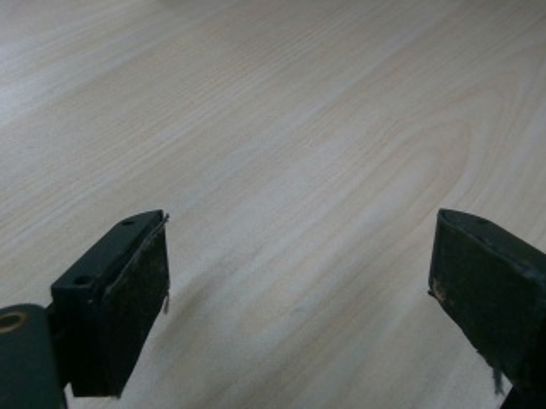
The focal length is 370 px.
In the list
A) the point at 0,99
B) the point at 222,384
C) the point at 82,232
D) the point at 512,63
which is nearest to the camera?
the point at 222,384

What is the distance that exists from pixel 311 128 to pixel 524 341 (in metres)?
0.108

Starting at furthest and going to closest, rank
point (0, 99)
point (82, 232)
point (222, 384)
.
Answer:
point (0, 99) > point (82, 232) > point (222, 384)

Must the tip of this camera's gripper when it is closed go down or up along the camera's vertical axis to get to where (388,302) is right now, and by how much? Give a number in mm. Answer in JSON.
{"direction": "down", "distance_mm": 24}

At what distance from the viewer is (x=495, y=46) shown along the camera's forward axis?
0.187 m

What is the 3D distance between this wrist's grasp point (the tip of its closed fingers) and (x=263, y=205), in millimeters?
25

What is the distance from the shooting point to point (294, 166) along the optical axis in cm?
14.4

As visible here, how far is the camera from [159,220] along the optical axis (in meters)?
0.090

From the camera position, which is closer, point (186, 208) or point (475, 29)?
point (186, 208)

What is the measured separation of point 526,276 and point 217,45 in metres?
0.160

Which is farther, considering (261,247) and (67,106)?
(67,106)

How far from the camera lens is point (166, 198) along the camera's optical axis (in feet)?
0.438

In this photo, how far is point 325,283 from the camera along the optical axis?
0.121 metres

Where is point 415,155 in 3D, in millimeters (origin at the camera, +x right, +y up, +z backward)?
(57, 20, -149)

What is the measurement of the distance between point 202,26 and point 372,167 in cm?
11.2

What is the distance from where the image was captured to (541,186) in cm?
14.5

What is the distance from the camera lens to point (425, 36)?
0.617 feet

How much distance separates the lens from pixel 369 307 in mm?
117

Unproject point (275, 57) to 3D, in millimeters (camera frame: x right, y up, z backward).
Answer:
(1, 70, -175)

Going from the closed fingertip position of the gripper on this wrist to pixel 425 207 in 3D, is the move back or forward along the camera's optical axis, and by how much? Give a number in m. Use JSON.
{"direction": "forward", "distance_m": 0.024}

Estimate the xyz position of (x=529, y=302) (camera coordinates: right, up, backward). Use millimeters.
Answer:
(45, -17, -65)

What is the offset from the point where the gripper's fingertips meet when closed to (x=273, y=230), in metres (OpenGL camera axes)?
(-0.009, -0.002, -0.016)

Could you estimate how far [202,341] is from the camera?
0.110 meters

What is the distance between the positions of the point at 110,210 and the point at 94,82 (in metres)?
0.067

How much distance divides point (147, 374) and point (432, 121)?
0.474 feet

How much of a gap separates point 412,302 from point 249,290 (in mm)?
52

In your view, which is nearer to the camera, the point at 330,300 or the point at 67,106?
the point at 330,300
